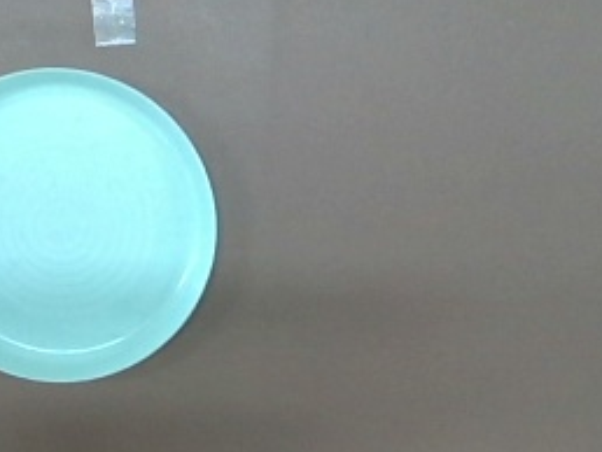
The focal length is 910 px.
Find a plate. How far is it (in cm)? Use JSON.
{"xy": [57, 201], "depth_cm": 54.0}
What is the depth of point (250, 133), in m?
0.54
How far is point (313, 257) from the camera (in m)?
0.55
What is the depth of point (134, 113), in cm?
52.9
